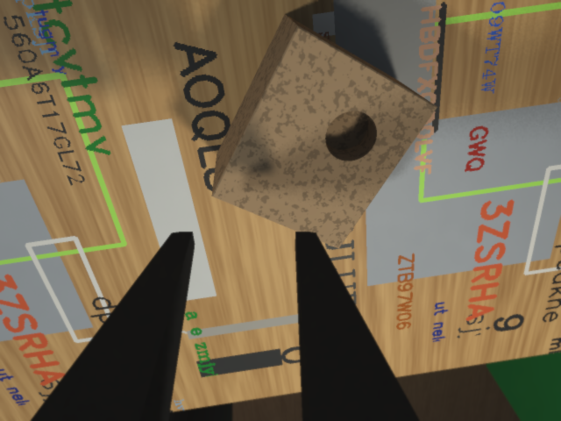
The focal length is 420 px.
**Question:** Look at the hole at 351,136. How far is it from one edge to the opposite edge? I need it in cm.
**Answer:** 2 cm

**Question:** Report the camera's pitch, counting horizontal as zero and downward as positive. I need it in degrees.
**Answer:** 60 degrees

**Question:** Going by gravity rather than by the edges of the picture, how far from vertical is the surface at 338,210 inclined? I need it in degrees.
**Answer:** 90 degrees

